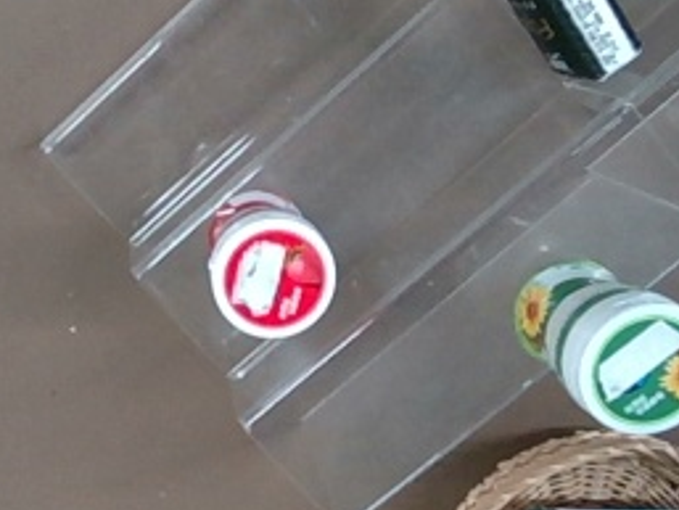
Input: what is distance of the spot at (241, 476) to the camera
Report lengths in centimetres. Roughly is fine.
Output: 66 cm from the camera.
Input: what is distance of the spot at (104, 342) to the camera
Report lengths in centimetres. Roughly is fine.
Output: 62 cm from the camera.
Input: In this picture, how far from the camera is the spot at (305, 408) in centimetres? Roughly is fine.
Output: The camera is 63 cm from the spot at (305, 408).
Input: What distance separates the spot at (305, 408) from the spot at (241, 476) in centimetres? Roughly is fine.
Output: approx 7 cm
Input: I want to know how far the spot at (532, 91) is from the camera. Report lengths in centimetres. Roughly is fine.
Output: Roughly 63 cm.
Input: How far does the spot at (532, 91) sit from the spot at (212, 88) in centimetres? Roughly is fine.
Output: Around 18 cm, point to point.
